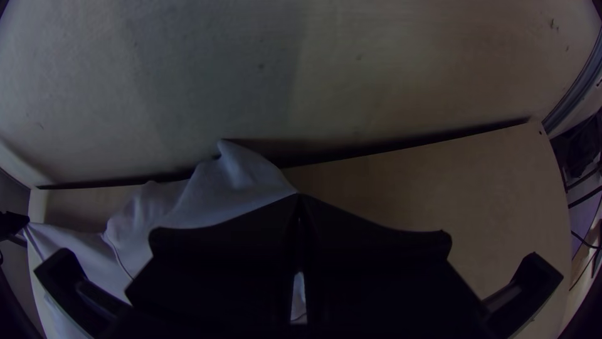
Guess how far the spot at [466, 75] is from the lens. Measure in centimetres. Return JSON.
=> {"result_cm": 11.4}
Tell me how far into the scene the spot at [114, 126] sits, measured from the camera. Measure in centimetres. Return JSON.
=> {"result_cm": 12.6}
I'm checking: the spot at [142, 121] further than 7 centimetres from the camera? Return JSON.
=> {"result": true}
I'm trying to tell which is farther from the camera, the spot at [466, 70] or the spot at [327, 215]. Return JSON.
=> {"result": "spot at [466, 70]"}
